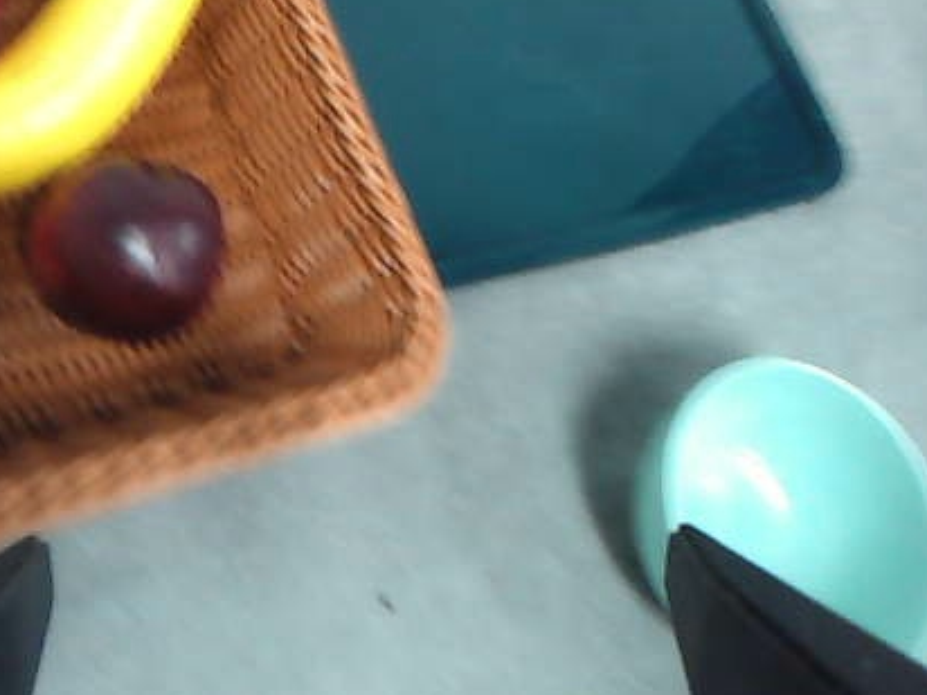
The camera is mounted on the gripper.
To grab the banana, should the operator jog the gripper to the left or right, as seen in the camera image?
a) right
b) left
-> b
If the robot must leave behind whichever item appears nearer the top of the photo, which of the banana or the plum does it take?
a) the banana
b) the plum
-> b
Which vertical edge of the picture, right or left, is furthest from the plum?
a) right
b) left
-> a
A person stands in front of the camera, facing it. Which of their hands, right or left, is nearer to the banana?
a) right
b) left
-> a
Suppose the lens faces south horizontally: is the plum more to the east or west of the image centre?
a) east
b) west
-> a
